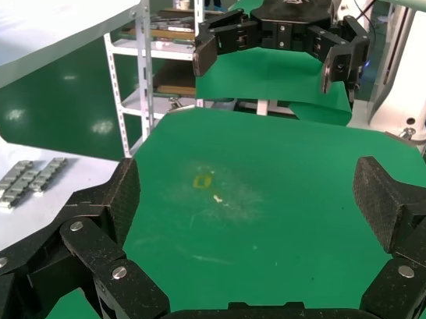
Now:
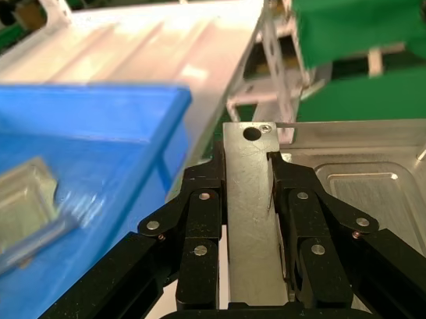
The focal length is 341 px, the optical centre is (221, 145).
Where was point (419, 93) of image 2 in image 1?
[250, 140]
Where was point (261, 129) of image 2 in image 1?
moved
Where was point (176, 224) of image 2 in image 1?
on the gripper
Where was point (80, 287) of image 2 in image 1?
on the gripper
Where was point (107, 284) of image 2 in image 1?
on the gripper
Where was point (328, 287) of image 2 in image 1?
on the gripper
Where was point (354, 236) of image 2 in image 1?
on the gripper
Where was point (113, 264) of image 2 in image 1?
on the gripper
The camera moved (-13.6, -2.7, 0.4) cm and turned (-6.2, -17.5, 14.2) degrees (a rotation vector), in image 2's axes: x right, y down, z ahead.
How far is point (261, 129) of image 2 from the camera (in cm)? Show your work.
Same point in image 1: it moved, so can't triangulate
Estimated depth ≈ 15.7 cm
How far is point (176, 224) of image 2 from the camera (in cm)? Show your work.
Same point in image 1: it moves with the camera, so can't triangulate
Estimated depth ≈ 10.9 cm
